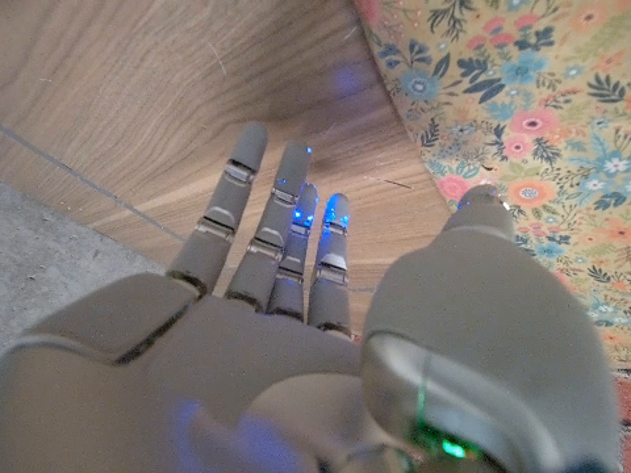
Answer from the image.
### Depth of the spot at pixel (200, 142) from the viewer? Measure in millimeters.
250 millimeters.

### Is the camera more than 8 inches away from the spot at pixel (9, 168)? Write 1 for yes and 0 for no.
1

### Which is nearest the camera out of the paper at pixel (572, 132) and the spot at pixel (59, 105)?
The paper at pixel (572, 132).

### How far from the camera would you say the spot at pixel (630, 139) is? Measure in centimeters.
15.1 centimeters.

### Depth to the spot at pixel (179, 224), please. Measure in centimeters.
41.8 centimeters.

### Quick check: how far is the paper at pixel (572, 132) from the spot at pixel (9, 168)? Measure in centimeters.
63.3 centimeters.

